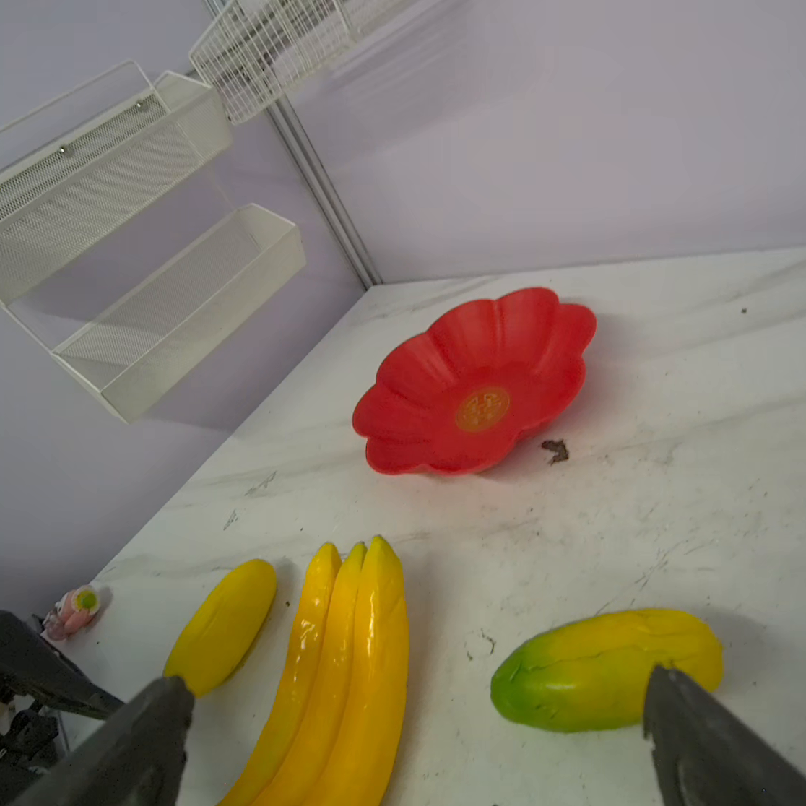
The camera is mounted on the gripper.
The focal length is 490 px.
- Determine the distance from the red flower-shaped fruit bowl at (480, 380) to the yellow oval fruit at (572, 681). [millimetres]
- 335 millimetres
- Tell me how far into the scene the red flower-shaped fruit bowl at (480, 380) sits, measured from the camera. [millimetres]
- 541 millimetres
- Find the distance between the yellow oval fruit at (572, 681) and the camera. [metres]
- 0.249 metres
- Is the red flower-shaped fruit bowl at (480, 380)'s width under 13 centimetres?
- No
